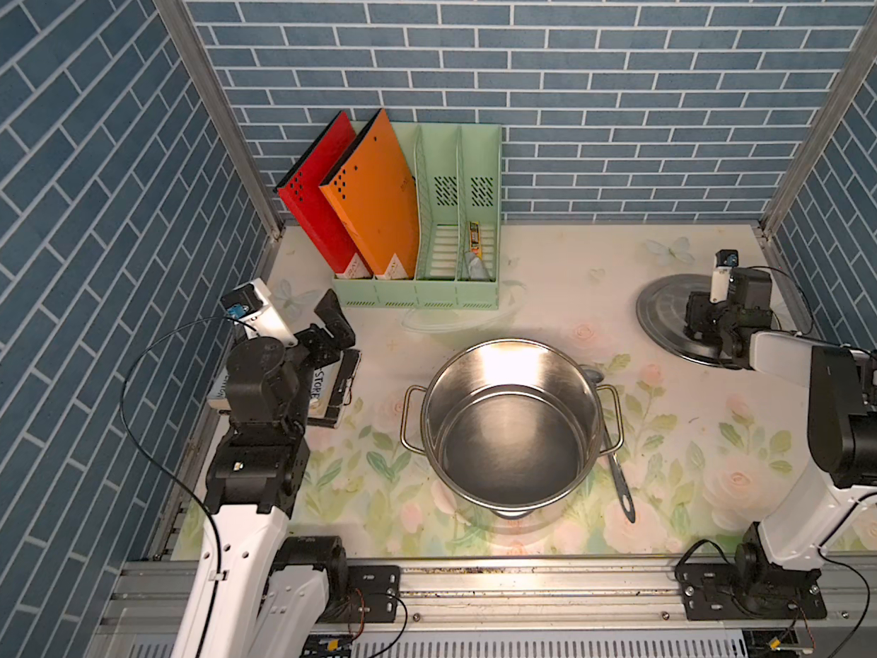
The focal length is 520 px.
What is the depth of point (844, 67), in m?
0.96
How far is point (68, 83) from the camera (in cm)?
67.1
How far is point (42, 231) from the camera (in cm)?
63.0
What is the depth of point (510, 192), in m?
1.20
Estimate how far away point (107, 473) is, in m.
0.74
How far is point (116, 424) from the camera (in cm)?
74.7
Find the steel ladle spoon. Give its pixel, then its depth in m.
(624, 495), 0.840 m
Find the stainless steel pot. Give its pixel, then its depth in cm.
(511, 428), 92.6 cm
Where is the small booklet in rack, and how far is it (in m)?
(477, 269), 1.119 m
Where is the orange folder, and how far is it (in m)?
(373, 185), 0.917 m
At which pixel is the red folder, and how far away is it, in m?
(301, 196), 0.888 m
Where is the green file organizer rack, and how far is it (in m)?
(458, 238), 1.161 m
